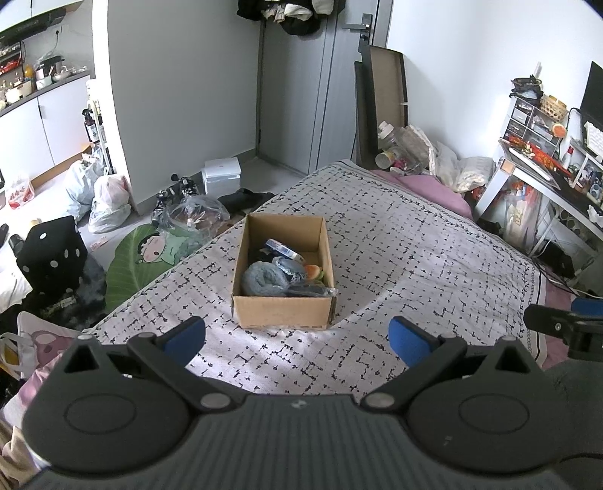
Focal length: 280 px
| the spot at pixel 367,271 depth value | 0.576 metres. |
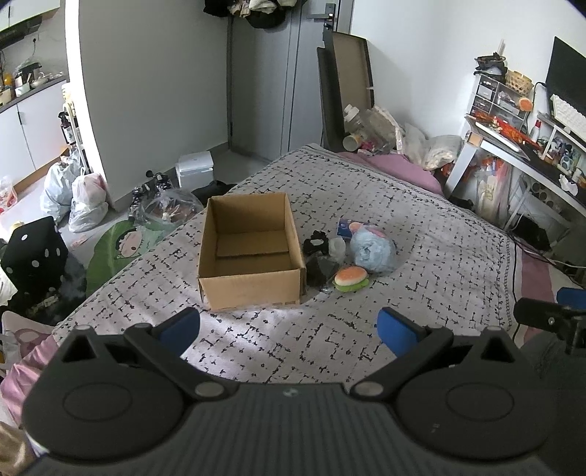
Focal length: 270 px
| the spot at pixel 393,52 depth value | 0.914 metres. |
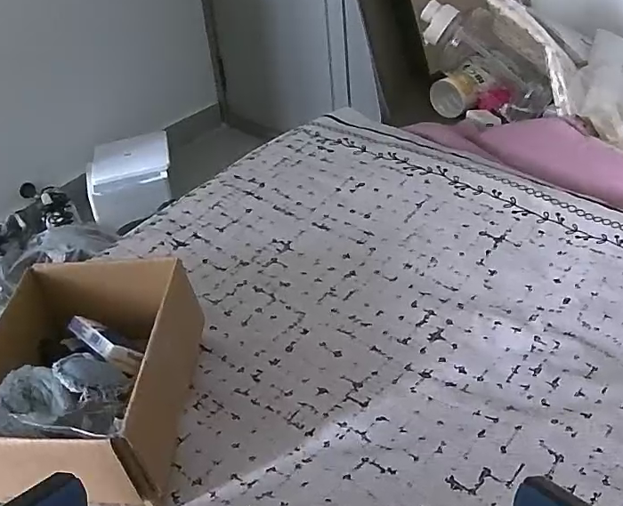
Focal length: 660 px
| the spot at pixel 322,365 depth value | 0.569 metres. |
